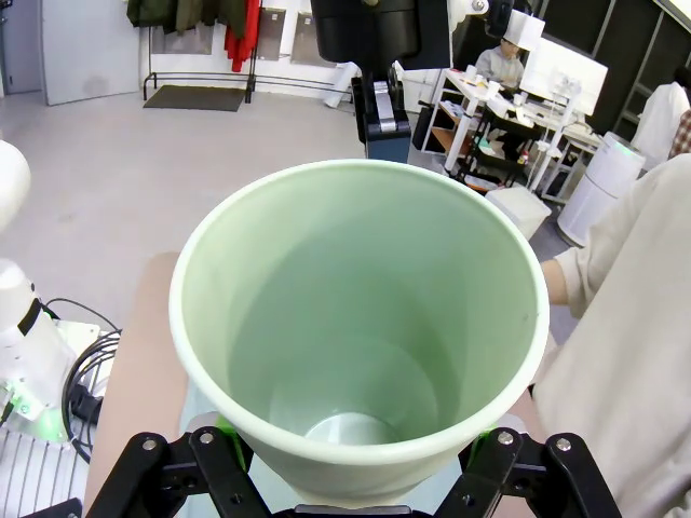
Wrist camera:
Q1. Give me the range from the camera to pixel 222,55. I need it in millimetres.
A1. around 3161 millimetres

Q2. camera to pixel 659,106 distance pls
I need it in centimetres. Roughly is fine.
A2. around 230 centimetres

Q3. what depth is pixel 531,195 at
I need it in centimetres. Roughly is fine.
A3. around 237 centimetres

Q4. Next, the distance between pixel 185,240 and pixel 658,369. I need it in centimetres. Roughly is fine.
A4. around 197 centimetres

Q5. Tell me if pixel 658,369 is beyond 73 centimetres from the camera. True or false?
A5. false

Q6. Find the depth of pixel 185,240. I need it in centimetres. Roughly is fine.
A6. around 187 centimetres

